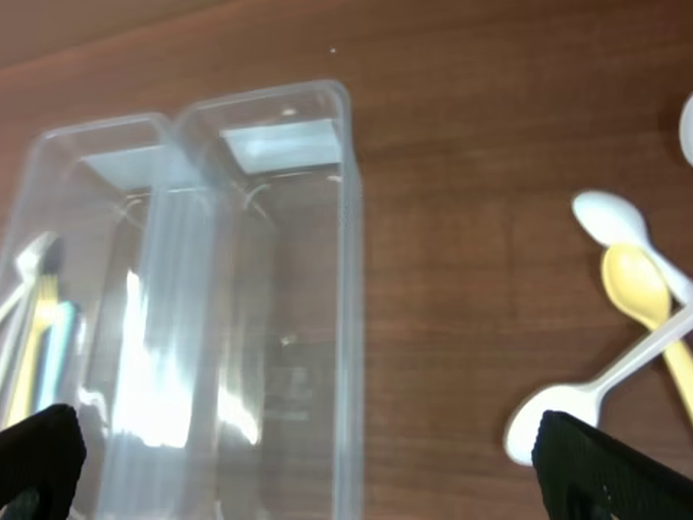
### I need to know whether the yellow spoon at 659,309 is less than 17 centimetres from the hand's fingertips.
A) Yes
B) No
B) No

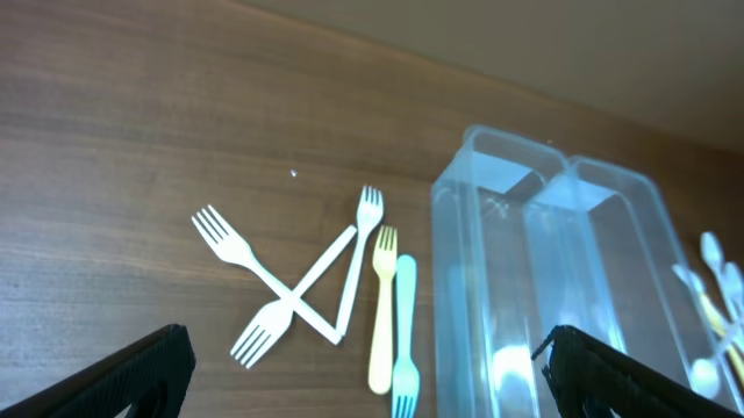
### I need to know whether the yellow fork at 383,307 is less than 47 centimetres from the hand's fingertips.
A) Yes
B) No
A) Yes

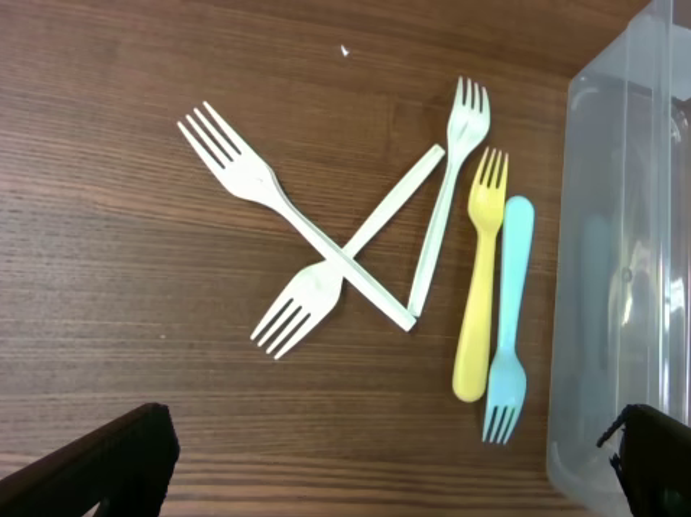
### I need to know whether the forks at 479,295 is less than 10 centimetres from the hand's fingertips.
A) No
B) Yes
A) No

